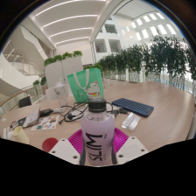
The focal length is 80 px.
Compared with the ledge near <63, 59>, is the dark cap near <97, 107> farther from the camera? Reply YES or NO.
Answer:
NO
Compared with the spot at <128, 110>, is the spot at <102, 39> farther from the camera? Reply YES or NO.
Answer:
YES
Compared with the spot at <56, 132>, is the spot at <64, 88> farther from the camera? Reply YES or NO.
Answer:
YES
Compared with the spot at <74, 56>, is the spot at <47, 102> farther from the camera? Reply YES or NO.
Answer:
NO
